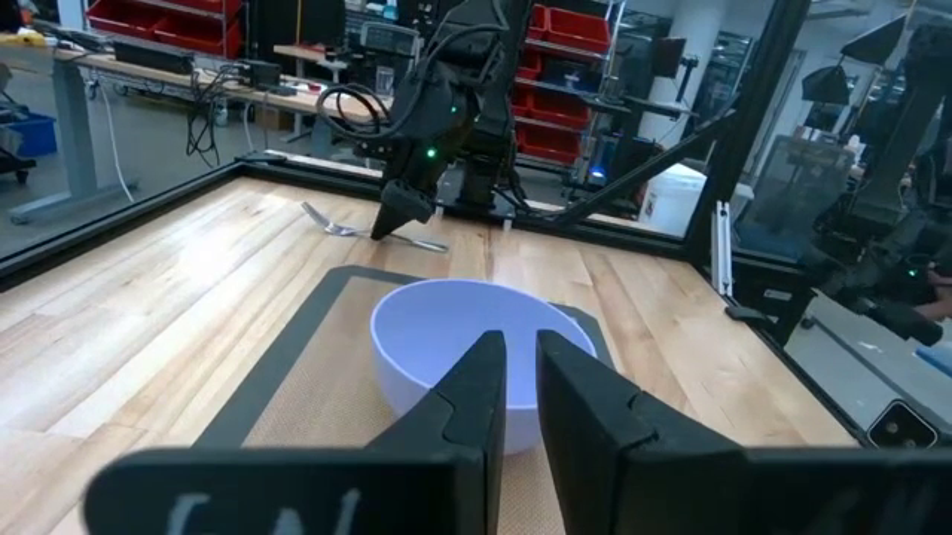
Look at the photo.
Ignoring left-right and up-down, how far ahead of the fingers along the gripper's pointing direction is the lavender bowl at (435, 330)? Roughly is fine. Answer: 24cm.
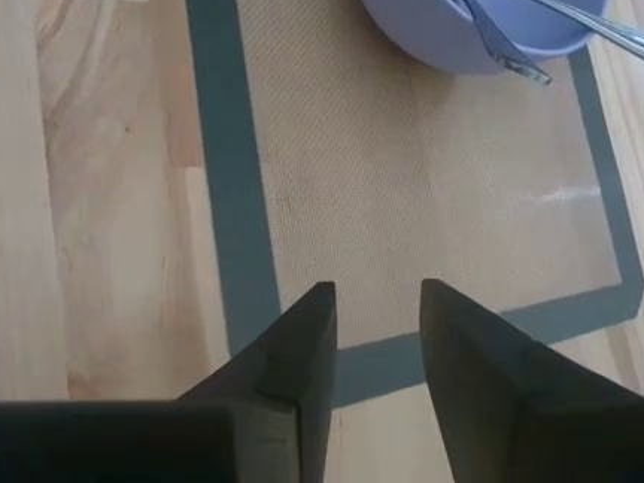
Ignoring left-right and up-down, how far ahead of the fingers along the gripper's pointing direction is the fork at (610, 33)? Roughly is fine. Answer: 15cm.
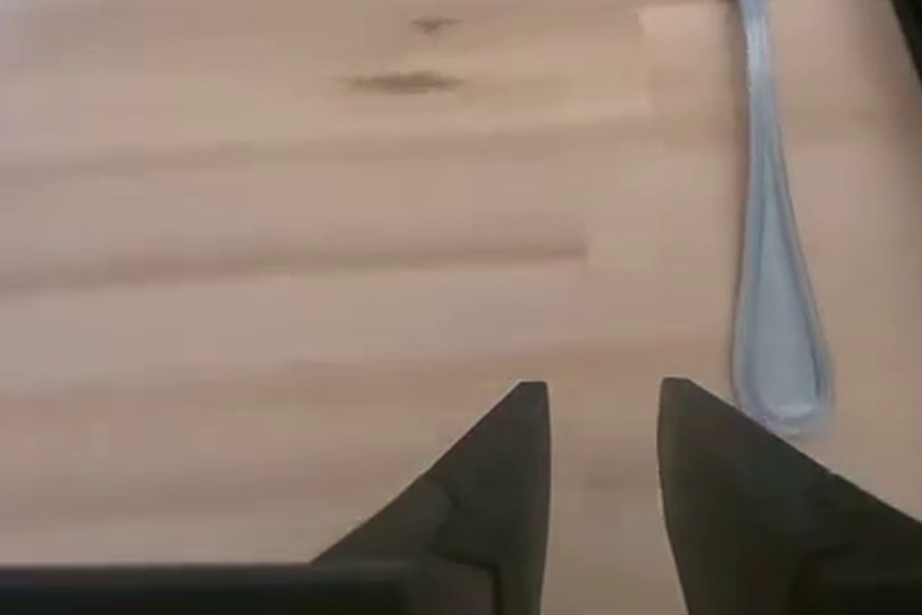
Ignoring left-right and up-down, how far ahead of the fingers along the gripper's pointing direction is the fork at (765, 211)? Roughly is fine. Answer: 8cm.
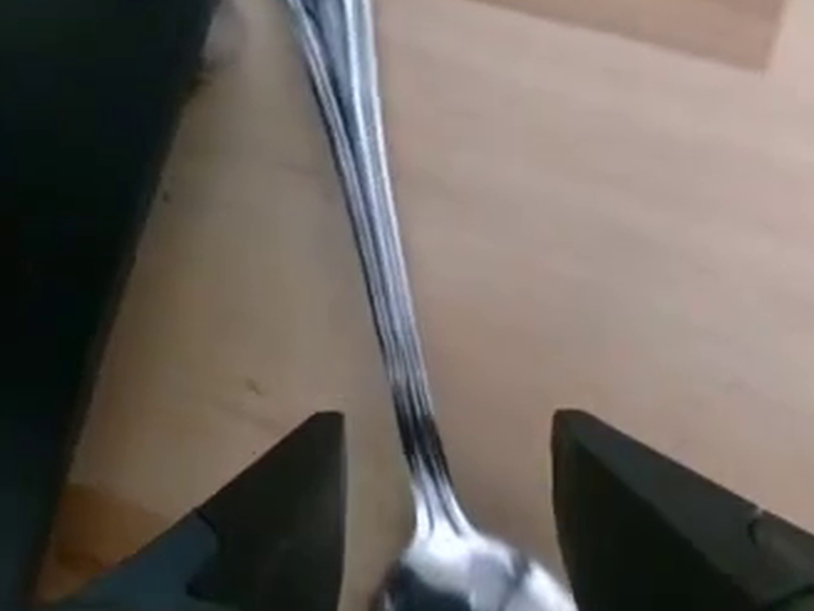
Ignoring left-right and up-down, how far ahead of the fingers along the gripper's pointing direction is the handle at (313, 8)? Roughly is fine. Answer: 4cm.
